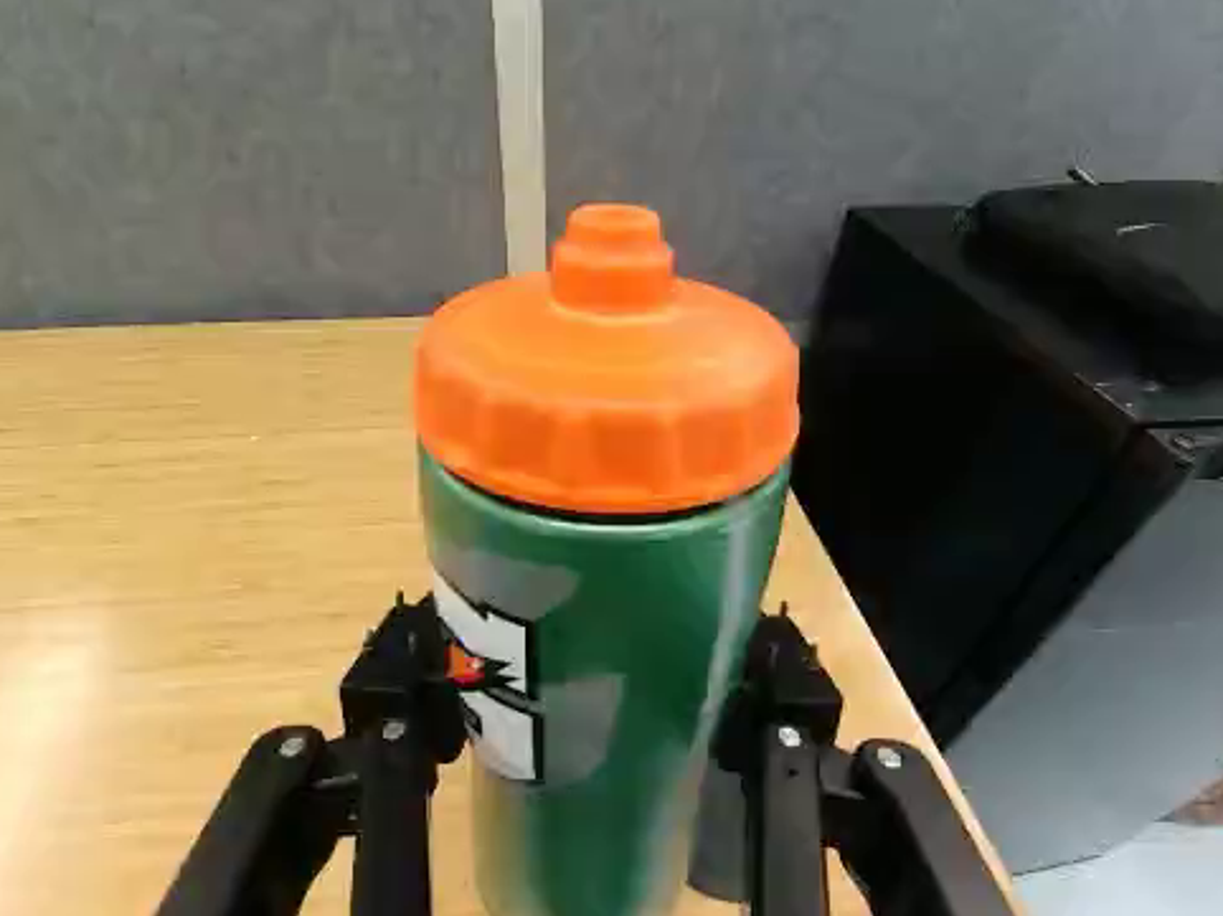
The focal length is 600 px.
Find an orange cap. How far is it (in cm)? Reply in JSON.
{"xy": [602, 384], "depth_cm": 8.8}
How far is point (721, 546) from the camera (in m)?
0.097
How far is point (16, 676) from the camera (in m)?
0.325
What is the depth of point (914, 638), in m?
0.574
